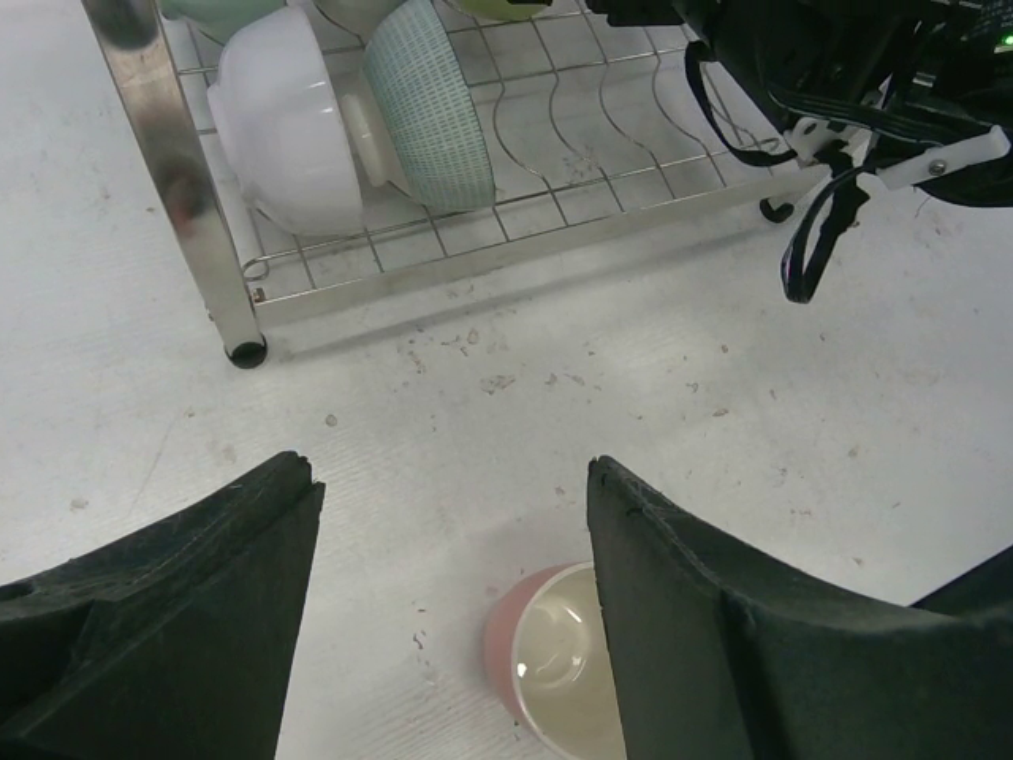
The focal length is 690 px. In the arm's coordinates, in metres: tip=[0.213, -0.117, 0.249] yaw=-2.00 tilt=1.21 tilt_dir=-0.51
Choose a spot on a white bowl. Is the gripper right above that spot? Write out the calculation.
White bowl: pixel (271, 95)
Spot straight below the gripper: (374, 551)
Error right in the picture ≈ -0.061 m
Error up in the picture ≈ 0.178 m
Picture right, in the arm's axes = (cos(yaw), sin(yaw)) = (cos(-2.00), sin(-2.00)) = (-0.416, -0.909)
Picture up, in the arm's axes = (-sin(yaw), cos(yaw)) = (0.909, -0.416)
Move = error right · picture right + error up · picture up = -0.061 · (-0.416, -0.909) + 0.178 · (0.909, -0.416) = (0.187, -0.019) m
Goal = tip + move = (0.213, -0.117) + (0.187, -0.019) = (0.400, -0.136) m
Length of the move = √(0.187² + (-0.019)²) = 0.188 m
Lined up (within 0.02 m)? 0.188 ≥ 0.02, so no
